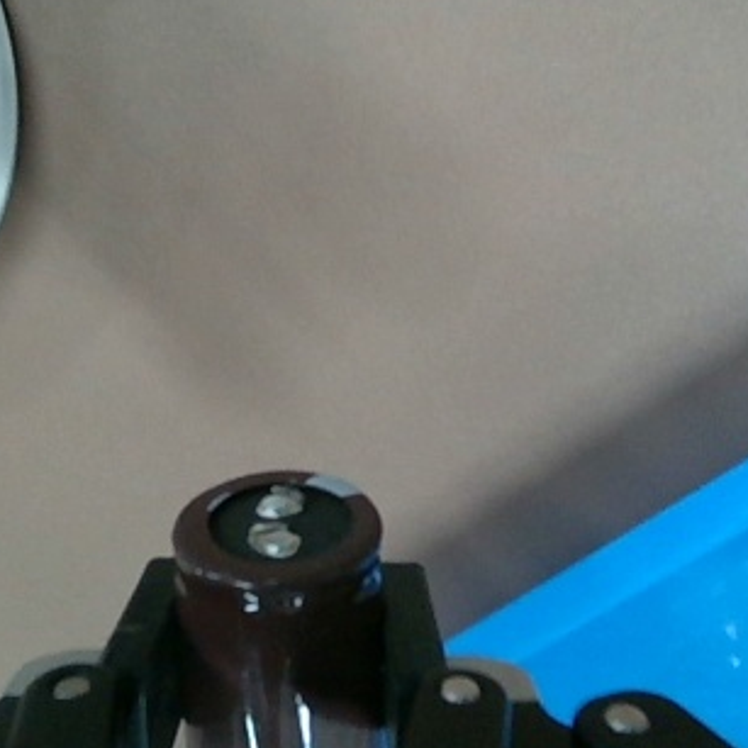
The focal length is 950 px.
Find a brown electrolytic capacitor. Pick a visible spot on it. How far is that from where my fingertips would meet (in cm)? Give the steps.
Where the fingertips would meet: pixel (284, 647), depth ~ 16.4 cm
Brown electrolytic capacitor: pixel (278, 546), depth ~ 13.3 cm
Ahead = object depth - fingertip depth = 13.3 - 16.4 = -3.1 cm
Right of the fingertips ~ 0.1 cm
Down from the fingertips ~ -2.6 cm
Straight-line distance = sqrt(ahead**2 + right**2 + down**2) = sqrt((-3.1)**2 + 0.1**2 + (-2.6)**2) = 4.0 cm
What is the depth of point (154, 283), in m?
0.26
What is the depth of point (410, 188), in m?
0.24
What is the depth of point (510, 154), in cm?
23.2
